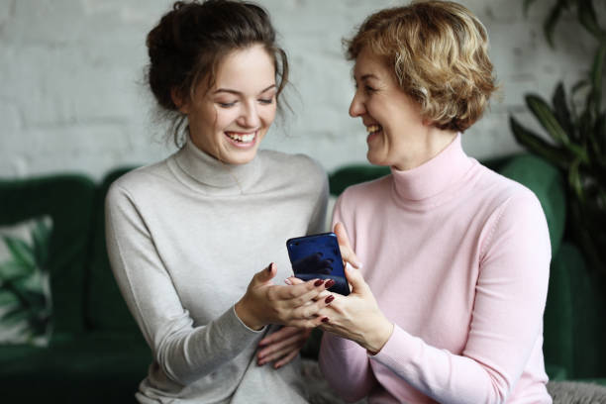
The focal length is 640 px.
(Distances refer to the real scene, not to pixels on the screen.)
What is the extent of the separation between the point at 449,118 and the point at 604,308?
53.1 inches

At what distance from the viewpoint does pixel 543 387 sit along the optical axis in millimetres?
1247

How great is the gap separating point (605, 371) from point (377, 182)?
131cm

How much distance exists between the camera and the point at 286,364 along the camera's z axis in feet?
4.49

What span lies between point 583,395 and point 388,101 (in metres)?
0.73

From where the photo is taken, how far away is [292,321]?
1.08 m

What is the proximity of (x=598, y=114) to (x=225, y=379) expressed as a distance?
4.94 feet

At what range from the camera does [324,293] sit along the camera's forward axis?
1.04 meters

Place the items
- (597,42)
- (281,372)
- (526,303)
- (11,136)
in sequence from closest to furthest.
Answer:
(526,303), (281,372), (597,42), (11,136)

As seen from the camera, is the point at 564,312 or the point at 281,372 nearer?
the point at 281,372

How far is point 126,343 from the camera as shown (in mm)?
2211

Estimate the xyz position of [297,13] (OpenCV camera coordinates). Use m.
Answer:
(-0.02, -0.74, 2.50)

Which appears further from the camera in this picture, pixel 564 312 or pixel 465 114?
pixel 564 312

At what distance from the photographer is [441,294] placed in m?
1.19

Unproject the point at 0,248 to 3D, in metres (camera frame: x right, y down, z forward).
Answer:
(-1.11, 0.17, 2.34)

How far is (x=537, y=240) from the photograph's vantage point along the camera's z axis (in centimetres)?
113

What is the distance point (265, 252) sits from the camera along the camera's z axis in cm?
137

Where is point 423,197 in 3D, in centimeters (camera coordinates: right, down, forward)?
(24, -1, 125)

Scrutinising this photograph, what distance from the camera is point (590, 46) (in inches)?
91.0

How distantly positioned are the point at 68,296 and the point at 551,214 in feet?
5.61

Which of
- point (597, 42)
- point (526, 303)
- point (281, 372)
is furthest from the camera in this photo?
point (597, 42)

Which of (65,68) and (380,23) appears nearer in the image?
(380,23)

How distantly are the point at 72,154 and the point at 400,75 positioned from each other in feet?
6.30
